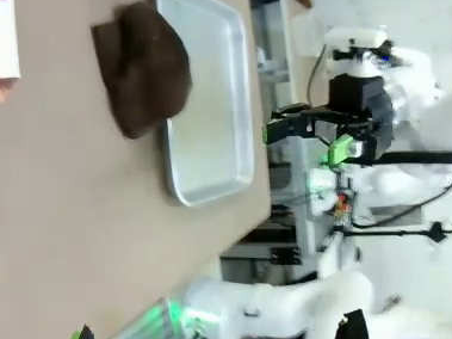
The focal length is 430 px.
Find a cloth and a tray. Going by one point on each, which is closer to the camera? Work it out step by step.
Cloth: at (143, 68), depth ≈ 52.8 cm
Tray: at (211, 105), depth ≈ 76.8 cm
Depths: 52.8 < 76.8
Answer: cloth
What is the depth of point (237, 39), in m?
0.836
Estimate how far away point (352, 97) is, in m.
0.495
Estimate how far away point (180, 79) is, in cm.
55.3
